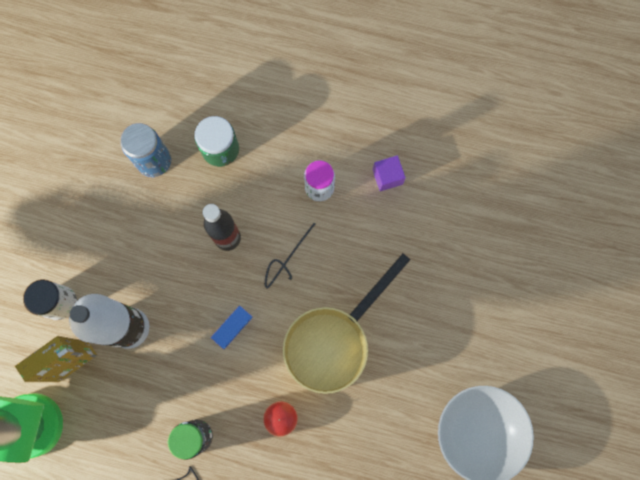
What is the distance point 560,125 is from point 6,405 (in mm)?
1310

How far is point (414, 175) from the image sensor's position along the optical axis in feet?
4.99

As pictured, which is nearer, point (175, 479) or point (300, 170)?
point (175, 479)

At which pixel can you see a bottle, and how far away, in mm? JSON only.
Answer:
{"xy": [221, 228], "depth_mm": 1327}

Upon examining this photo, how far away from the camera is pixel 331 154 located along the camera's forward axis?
5.028 feet

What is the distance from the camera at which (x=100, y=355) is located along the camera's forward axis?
1.44m

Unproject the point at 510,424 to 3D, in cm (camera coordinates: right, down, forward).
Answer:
(39.4, 38.2, 139.3)

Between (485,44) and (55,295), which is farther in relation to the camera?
(485,44)

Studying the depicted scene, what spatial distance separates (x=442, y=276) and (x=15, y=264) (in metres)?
0.94

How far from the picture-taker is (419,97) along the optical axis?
156.1 cm

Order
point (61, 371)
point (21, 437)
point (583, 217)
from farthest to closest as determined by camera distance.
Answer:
1. point (583, 217)
2. point (61, 371)
3. point (21, 437)

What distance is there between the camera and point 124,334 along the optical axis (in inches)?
50.92

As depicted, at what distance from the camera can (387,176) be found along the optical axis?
146.5 centimetres

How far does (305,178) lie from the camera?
143.0cm

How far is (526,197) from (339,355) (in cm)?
54.8

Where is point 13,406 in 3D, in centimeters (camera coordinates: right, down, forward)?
(-57.8, 31.4, 127.0)

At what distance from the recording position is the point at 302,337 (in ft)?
4.74

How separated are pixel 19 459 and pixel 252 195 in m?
0.70
